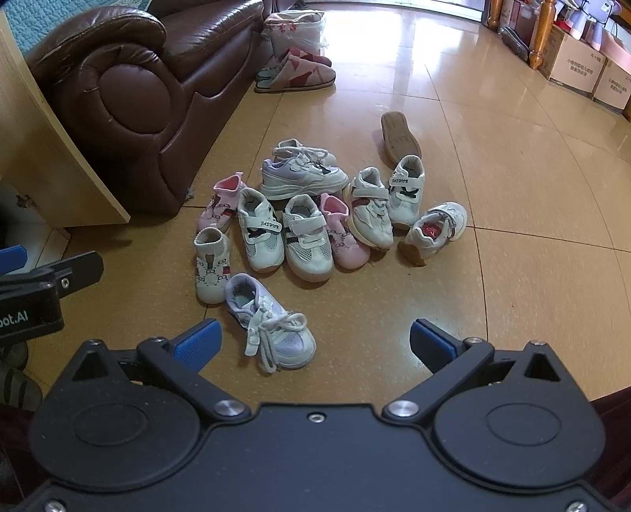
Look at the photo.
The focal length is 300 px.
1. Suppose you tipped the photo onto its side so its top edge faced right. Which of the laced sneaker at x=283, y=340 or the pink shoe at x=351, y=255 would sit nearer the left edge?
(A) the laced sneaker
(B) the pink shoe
A
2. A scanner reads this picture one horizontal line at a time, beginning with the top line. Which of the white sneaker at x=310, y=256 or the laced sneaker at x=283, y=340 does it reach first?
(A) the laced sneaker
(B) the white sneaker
B
